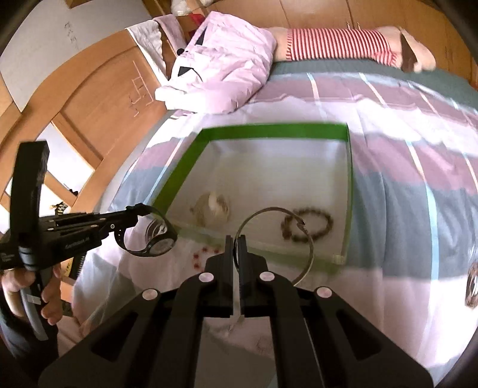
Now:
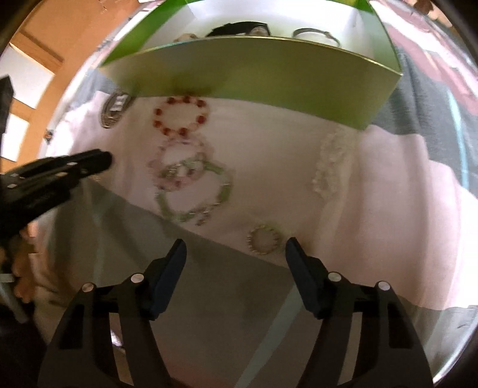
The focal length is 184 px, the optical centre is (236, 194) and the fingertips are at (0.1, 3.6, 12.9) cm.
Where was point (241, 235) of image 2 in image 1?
[251, 341]
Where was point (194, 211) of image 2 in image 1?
[223, 327]
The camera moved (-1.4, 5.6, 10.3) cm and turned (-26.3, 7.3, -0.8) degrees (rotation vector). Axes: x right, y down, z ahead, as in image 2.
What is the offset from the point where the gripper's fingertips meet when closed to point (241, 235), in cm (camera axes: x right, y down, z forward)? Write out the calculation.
Same point in image 1: (251, 341)
Lens distortion: too large to triangulate
Depth by eye ≈ 13.0 cm
Right of the camera = (x − centre x) × depth / focal length = (241 − 236) × 13.0 / 184 = 0.4 cm
Down from the camera = (y − centre y) × depth / focal length = (235 − 194) × 13.0 / 184 = 2.9 cm
Offset = (right, down, depth) − fingertips = (0.4, 2.9, 13.0) − (0.1, 3.6, 12.9) = (0.3, -0.7, 0.1) cm
Would closing now pinch that exact spot? yes
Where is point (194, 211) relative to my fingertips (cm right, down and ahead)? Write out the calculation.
Same point in image 1: (223, 327)
Lens distortion: too large to triangulate
Depth by eye ≈ 14.2 cm
Right of the camera ≈ -3.4 cm
Down from the camera ≈ 1.4 cm
Offset = (right, down, depth) − fingertips = (-3.4, 1.4, 14.2) − (0.1, 3.6, 12.9) = (-3.5, -2.2, 1.3) cm
Would closing now pinch that exact spot? no
